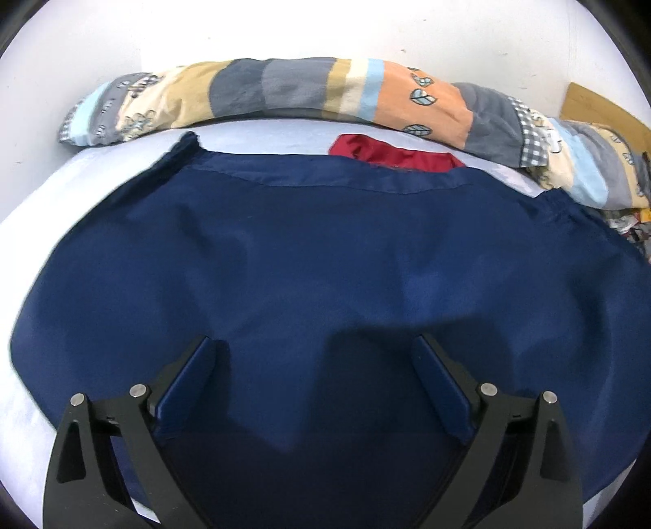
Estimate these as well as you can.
Q: Where in the image do you see a large navy blue woven garment, and how far from the camera (in cm)?
A: column 325, row 252, 14 centimetres
Q: What's the camera's distance to the spot at pixel column 241, row 57 in cm? Round it.
A: approximately 65 centimetres
